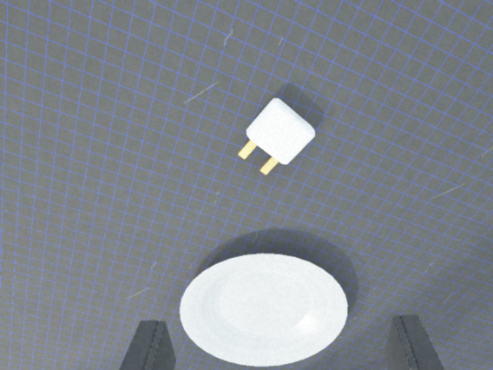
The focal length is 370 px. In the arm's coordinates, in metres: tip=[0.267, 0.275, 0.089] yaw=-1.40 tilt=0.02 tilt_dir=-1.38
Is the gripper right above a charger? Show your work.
Charger: pixel (278, 134)
Going straight down, the gripper lands at: (270, 132)
Error right in the picture ≈ 0.005 m
Error up in the picture ≈ -0.002 m
Picture right, in the arm's axes = (cos(yaw), sin(yaw)) = (cos(-1.40), sin(-1.40)) = (0.170, -0.985)
Picture up, in the arm's axes = (-sin(yaw), cos(yaw)) = (0.985, 0.170)
Move = error right * picture right + error up * picture up = 0.005 * (0.170, -0.985) + (-0.002) * (0.985, 0.170) = (-0.001, -0.005) m
New position = tip + move = (0.267, 0.275) + (-0.001, -0.005) = (0.266, 0.270) m
Length of the move = sqrt((-0.001)^2 + (-0.005)^2) = 0.005 m
Lined up (within 0.02 m)? 0.005 < 0.02, so yes
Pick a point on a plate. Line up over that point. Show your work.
Plate: pixel (263, 309)
Going straight down, the gripper lands at: (270, 132)
Error right in the picture ≈ -0.014 m
Error up in the picture ≈ -0.208 m
Picture right, in the arm's axes = (cos(yaw), sin(yaw)) = (cos(-1.40), sin(-1.40)) = (0.170, -0.985)
Picture up, in the arm's axes = (-sin(yaw), cos(yaw)) = (0.985, 0.170)
Move = error right * picture right + error up * picture up = -0.014 * (0.170, -0.985) + (-0.208) * (0.985, 0.170) = (-0.207, -0.022) m
New position = tip + move = (0.267, 0.275) + (-0.207, -0.022) = (0.060, 0.253) m
Length of the move = sqrt((-0.207)^2 + (-0.022)^2) = 0.208 m
Lined up before moving (within 0.02 m)? 0.208 >= 0.02, so no
